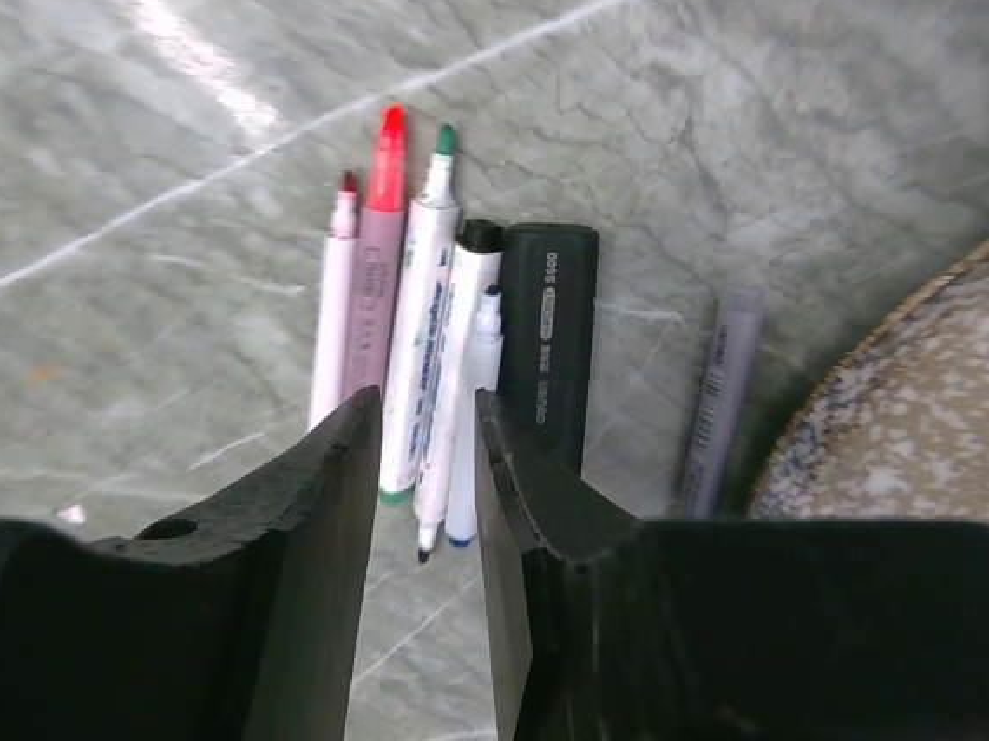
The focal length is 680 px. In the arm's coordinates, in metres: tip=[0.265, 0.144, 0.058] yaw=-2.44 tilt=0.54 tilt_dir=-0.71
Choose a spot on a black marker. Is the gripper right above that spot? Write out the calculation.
Black marker: pixel (549, 342)
Spot straight below the gripper: (443, 342)
Error right in the image ≈ 0.028 m
Error up in the image ≈ 0.001 m
Image right, in the arm's axes = (cos(yaw), sin(yaw)) = (cos(-2.44), sin(-2.44)) = (-0.764, -0.645)
Image up, in the arm's axes = (-sin(yaw), cos(yaw)) = (0.645, -0.764)
Move = error right · image right + error up · image up = 0.028 · (-0.764, -0.645) + 0.001 · (0.645, -0.764) = (-0.021, -0.019) m
Target = tip + move = (0.265, 0.144) + (-0.021, -0.019) = (0.244, 0.125) m
Distance to move = √((-0.021)² + (-0.019)²) = 0.028 m
Lined up (within 0.02 m)? 0.028 ≥ 0.02, so no
